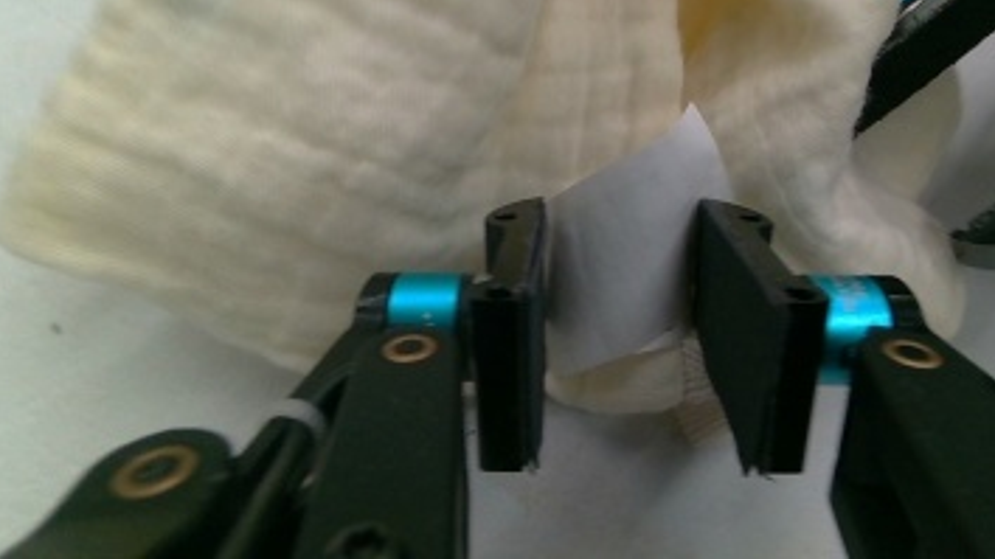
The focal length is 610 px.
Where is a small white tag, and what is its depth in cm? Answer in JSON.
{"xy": [622, 214], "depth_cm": 9.4}
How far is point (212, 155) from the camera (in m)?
0.091
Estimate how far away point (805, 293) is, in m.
0.070
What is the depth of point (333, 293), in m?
0.088
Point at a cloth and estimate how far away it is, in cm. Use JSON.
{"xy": [378, 57], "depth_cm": 9.6}
